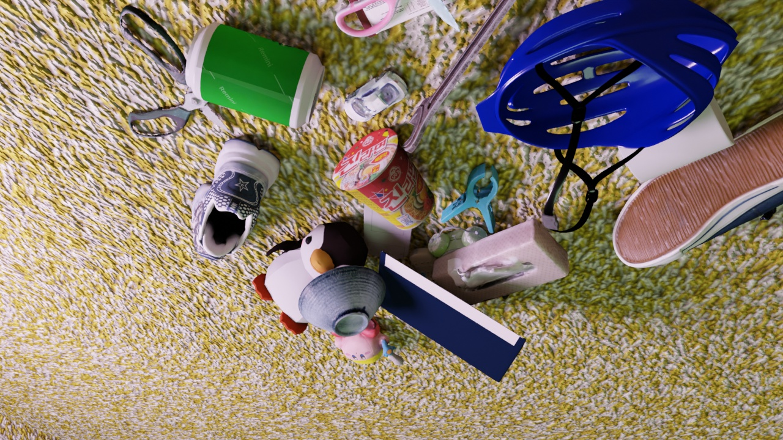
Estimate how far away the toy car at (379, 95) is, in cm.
67.7
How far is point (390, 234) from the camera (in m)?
0.848
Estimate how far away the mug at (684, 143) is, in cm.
63.2
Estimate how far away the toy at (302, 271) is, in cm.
90.0
